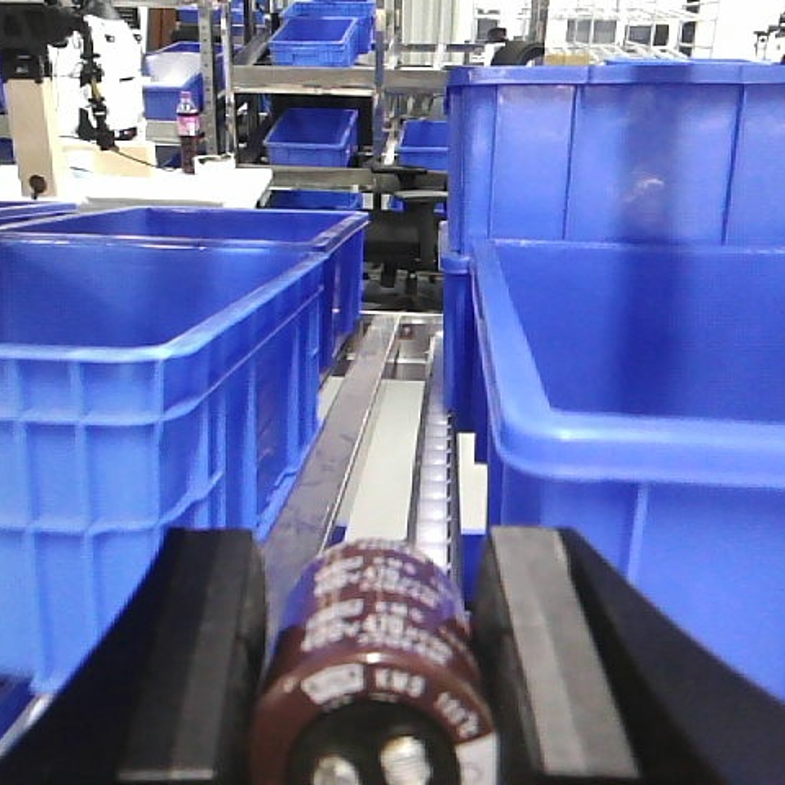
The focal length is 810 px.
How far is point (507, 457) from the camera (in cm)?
25.5
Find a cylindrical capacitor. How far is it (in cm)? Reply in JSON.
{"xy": [372, 646], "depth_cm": 9.8}
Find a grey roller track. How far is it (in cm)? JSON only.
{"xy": [432, 466], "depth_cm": 69.1}
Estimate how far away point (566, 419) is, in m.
0.25
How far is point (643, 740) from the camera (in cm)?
7.5
